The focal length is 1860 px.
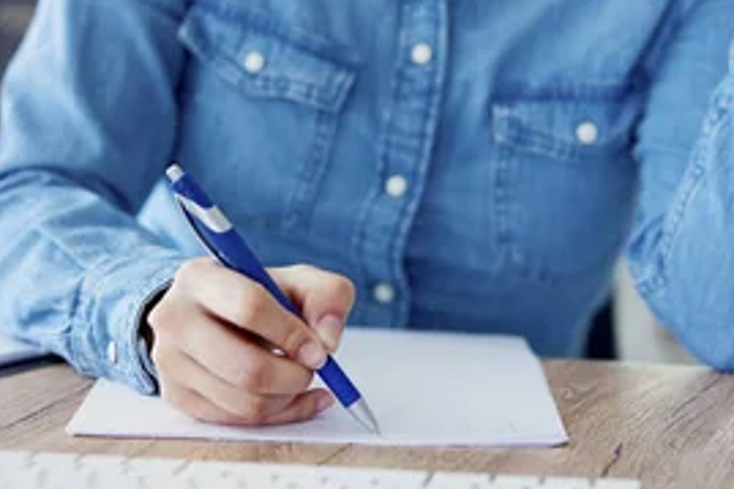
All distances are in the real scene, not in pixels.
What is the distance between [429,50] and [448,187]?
10 cm

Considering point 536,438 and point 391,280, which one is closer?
point 536,438

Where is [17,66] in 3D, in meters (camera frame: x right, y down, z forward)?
(-0.24, -0.12, 1.28)

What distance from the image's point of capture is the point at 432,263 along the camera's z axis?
1.33 m

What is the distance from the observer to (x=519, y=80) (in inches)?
51.3

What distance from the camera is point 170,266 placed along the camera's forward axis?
1020mm

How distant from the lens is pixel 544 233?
52.5 inches

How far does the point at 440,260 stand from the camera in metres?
1.33

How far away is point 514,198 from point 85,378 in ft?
1.31

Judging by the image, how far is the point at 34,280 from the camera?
42.8 inches

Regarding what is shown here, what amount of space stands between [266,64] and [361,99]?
0.07 m

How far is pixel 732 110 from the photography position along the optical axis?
1.17 metres

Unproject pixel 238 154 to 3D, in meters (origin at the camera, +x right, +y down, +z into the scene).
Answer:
(-0.09, -0.06, 1.31)

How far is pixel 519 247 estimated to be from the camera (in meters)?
1.33

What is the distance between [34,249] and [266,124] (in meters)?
0.24

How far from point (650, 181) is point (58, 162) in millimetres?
408

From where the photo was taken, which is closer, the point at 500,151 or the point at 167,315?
the point at 167,315

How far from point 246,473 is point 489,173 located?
1.82ft

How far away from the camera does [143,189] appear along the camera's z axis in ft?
4.25

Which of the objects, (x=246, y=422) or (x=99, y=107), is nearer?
(x=246, y=422)

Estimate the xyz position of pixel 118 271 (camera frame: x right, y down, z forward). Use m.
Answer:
(-0.14, 0.02, 1.03)
